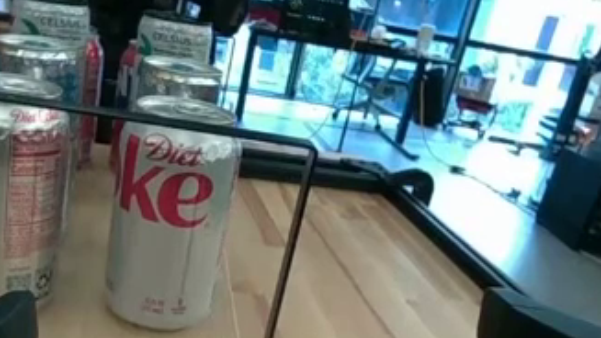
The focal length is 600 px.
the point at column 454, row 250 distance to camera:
27.9 inches
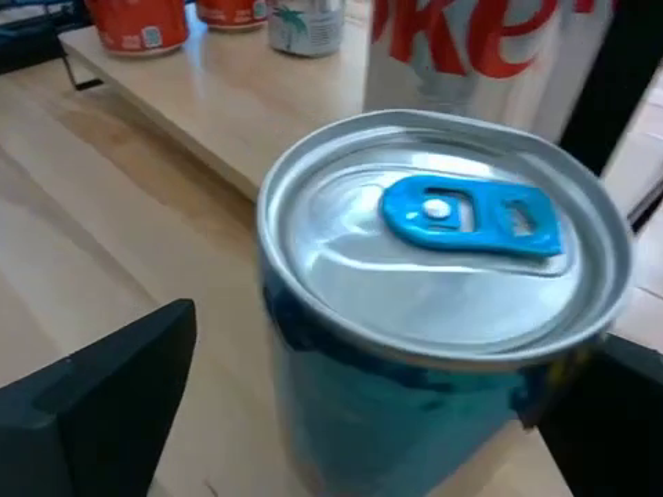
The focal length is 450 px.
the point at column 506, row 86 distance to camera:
5.5 inches
